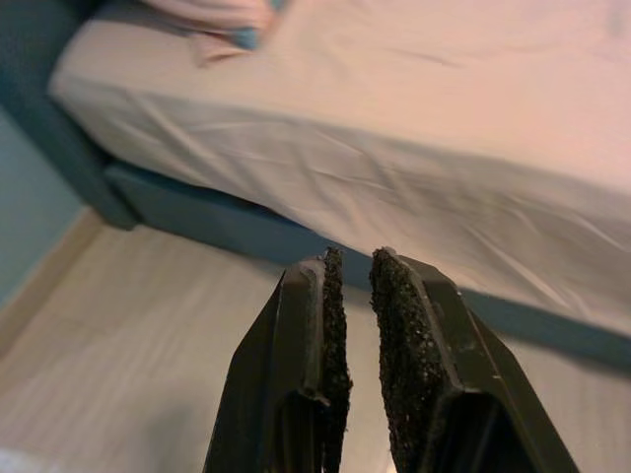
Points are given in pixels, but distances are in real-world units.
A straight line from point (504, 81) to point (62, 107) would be 66.2 cm long.
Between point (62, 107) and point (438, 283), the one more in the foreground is point (438, 283).
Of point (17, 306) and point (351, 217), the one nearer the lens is point (351, 217).
